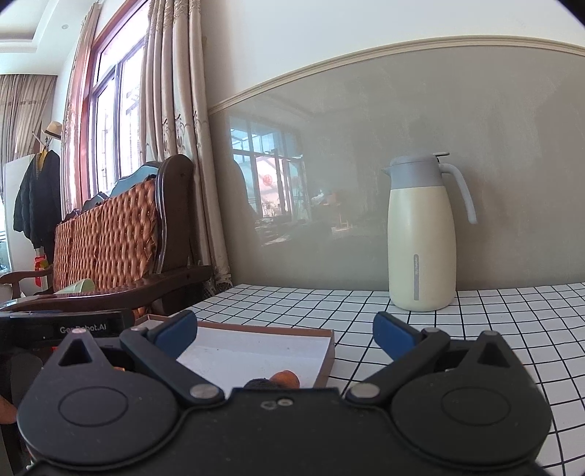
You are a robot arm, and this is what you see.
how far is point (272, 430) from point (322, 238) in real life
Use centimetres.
62.8 centimetres
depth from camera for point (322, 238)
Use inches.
26.1 inches
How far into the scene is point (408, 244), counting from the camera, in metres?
0.429 metres
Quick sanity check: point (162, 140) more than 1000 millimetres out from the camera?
no
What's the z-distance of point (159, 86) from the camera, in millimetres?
776 millimetres
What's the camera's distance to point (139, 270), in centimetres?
69.9 centimetres
